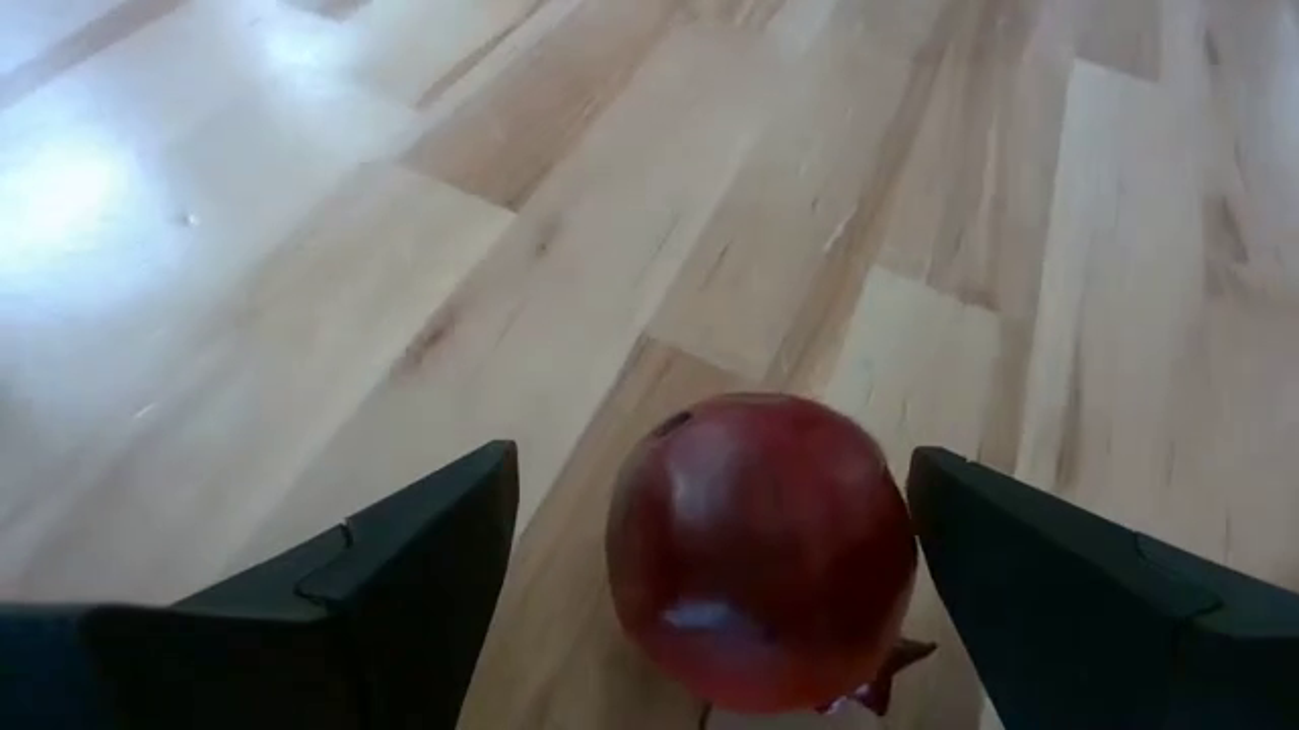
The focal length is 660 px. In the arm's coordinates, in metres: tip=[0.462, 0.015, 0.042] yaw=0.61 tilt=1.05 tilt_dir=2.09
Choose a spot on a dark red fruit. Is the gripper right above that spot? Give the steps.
Dark red fruit: pixel (762, 548)
Where the gripper would land: (714, 484)
Gap right in the picture: about 0.002 m
Gap up in the picture: about -0.018 m
Picture right, in the arm's axes = (cos(yaw), sin(yaw)) = (cos(0.61), sin(0.61)) = (0.820, 0.573)
Picture up, in the arm's axes = (-sin(yaw), cos(yaw)) = (-0.573, 0.820)
Move = gap right * picture right + gap up * picture up = 0.002 * (0.820, 0.573) + (-0.018) * (-0.573, 0.820) = (0.012, -0.014) m
Target = tip + move = (0.462, 0.015) + (0.012, -0.014) = (0.474, 0.001) m
Distance to move = sqrt(0.012^2 + (-0.014)^2) = 0.018 m
Lined up (within 0.02 m)? 0.018 < 0.02, so yes
